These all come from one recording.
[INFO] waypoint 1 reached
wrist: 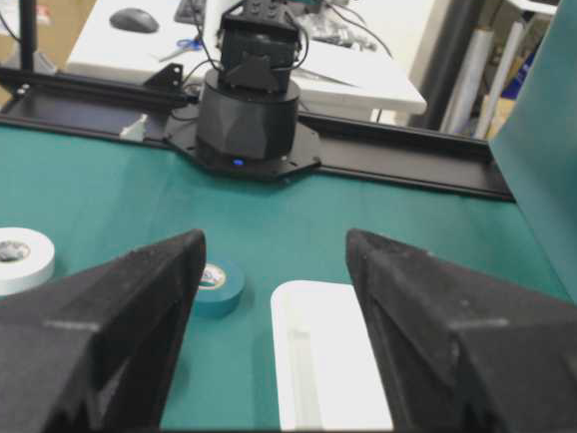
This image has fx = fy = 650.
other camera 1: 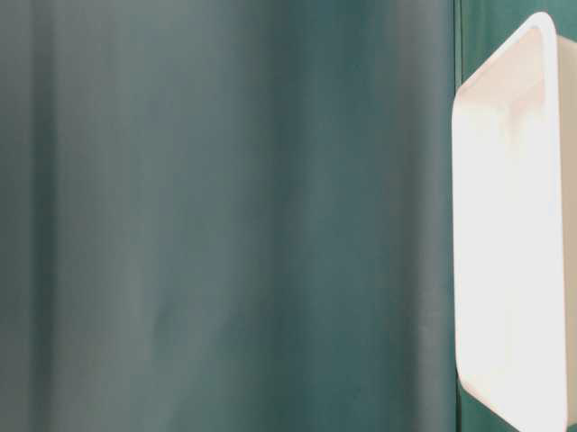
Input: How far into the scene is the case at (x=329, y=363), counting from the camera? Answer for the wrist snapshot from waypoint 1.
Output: 54.2 centimetres
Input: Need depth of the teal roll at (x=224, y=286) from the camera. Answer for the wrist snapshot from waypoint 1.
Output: 57.7 centimetres
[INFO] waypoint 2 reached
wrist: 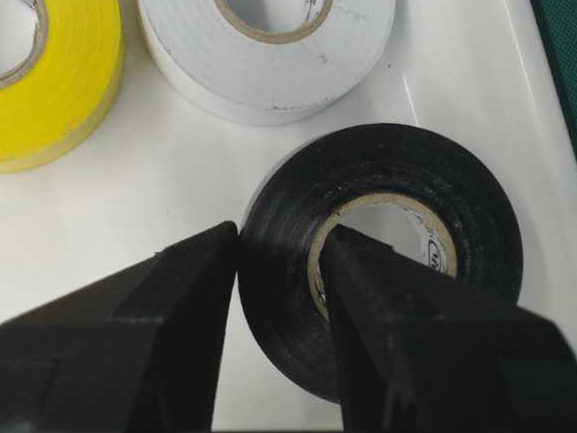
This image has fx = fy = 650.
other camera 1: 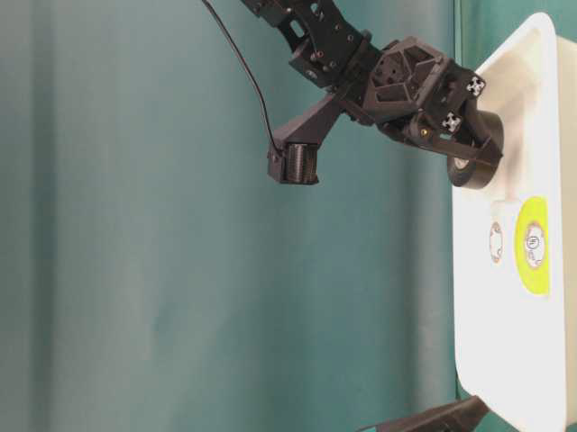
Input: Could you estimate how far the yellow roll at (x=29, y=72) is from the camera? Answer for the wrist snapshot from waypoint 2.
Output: 17.2 centimetres
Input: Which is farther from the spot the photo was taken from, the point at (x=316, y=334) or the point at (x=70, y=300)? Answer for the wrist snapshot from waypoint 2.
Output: the point at (x=316, y=334)
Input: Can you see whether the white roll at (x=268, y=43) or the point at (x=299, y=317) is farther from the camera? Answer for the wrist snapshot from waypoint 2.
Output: the white roll at (x=268, y=43)
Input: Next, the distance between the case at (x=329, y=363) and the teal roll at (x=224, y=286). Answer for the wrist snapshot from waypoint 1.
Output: 11.5 centimetres
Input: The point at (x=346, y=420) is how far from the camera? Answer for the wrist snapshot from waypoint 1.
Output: 49.2 centimetres
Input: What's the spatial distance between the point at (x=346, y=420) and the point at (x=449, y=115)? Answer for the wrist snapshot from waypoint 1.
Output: 264.7 centimetres
